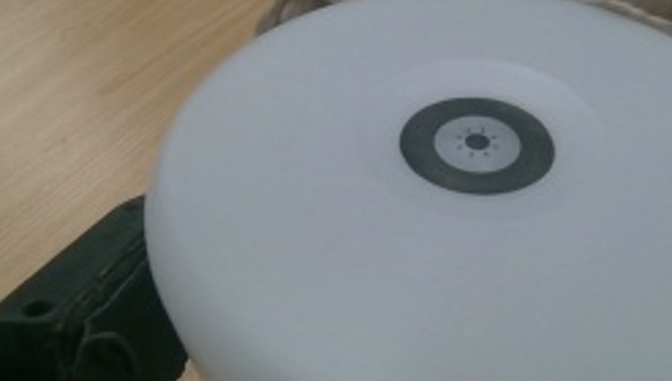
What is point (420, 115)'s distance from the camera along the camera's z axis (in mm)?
72

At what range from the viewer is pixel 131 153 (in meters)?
0.263

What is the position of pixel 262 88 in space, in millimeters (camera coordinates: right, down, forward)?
(-9, -13, 77)

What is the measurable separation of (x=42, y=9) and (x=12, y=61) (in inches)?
2.21

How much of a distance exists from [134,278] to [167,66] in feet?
0.830

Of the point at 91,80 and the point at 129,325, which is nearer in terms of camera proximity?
the point at 129,325

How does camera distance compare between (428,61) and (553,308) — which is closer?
(553,308)

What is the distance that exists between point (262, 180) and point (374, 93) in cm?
1.9

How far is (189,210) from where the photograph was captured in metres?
0.064

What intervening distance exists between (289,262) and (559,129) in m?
0.036

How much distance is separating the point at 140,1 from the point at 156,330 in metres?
0.324

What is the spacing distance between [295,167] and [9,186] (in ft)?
0.741

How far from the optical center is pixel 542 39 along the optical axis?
8.0 cm

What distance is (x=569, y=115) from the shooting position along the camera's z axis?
0.070m

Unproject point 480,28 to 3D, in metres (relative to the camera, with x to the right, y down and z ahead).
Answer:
(0.021, -0.023, 0.082)

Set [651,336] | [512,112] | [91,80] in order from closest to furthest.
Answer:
[651,336] → [512,112] → [91,80]

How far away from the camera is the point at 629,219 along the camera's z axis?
2.33 inches

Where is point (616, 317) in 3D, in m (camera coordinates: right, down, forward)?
(0.026, 0.012, 0.052)

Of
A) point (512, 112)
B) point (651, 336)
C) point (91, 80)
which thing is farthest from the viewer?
point (91, 80)

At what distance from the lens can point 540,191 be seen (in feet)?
0.204

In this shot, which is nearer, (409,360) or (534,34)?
(409,360)

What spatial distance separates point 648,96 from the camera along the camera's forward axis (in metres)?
0.071

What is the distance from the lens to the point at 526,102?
0.236 ft
